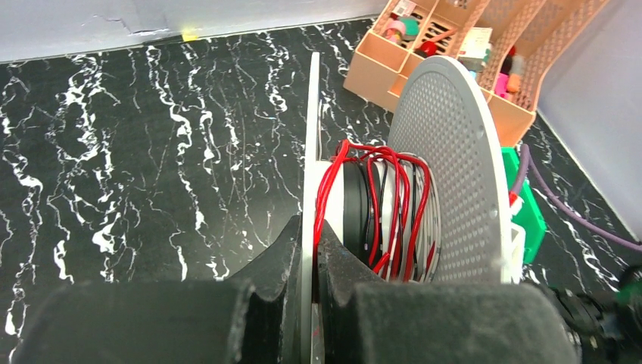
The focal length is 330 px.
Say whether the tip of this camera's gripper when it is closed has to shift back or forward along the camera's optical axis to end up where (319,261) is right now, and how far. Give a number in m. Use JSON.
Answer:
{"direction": "back", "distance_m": 0.055}

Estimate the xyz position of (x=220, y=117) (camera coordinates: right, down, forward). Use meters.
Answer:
(-0.160, -0.114, 0.555)

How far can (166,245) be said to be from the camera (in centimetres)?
45.1

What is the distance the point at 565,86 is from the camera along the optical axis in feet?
2.20

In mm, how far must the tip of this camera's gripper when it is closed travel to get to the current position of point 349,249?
25

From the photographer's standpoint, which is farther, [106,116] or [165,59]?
[165,59]

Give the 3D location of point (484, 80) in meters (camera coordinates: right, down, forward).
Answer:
(0.341, -0.211, 0.652)

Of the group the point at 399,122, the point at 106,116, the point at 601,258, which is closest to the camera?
the point at 399,122

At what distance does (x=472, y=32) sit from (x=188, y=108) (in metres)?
0.61

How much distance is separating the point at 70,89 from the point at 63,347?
0.65 metres

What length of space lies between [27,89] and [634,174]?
3.494 feet

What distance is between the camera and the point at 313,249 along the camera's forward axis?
106 millimetres

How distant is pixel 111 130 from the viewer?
511 mm

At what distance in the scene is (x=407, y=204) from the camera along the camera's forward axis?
0.511 feet

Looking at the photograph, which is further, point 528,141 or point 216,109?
point 528,141

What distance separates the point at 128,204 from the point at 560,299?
0.51 metres

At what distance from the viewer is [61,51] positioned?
0.56 m

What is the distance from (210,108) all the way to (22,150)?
275mm

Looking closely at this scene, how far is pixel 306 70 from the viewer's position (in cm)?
63.5

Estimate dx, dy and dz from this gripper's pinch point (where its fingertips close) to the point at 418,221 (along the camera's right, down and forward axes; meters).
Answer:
(0.050, -0.001, 0.002)

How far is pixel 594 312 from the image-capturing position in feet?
0.81

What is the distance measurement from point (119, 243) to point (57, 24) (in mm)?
384

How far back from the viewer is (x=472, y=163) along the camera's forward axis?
121mm

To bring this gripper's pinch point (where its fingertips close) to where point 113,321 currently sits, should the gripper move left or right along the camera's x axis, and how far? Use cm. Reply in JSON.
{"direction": "left", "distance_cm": 1.7}

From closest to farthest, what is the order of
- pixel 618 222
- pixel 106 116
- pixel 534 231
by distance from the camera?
pixel 534 231
pixel 106 116
pixel 618 222

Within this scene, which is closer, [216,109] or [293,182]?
[293,182]

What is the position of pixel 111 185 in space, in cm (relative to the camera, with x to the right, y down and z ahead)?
(-29.7, 0.0, 47.4)
